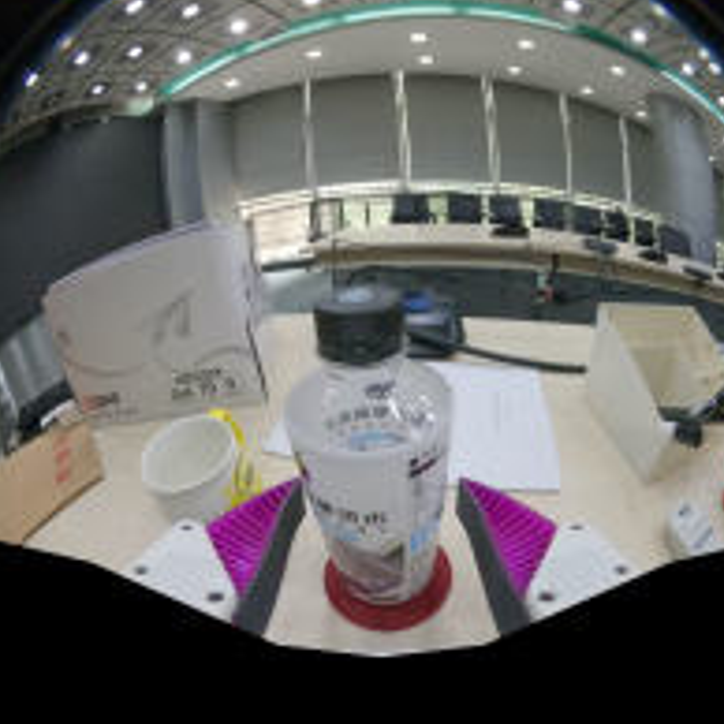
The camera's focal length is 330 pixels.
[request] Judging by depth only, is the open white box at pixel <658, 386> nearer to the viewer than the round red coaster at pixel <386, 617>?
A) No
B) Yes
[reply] A)
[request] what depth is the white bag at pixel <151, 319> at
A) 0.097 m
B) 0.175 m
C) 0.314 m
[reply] C)
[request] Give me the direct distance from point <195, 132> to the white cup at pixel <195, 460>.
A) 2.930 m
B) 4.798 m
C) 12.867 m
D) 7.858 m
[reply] B)
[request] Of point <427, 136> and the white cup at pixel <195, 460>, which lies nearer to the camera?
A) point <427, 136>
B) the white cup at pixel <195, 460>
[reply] B)
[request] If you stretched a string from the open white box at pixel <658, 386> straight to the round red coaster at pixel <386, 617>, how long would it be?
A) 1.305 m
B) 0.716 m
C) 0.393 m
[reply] C)
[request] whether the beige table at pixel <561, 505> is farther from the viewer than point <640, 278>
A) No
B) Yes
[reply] A)
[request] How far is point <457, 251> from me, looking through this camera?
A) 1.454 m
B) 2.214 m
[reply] A)
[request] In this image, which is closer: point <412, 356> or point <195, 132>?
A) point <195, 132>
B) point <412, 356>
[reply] B)
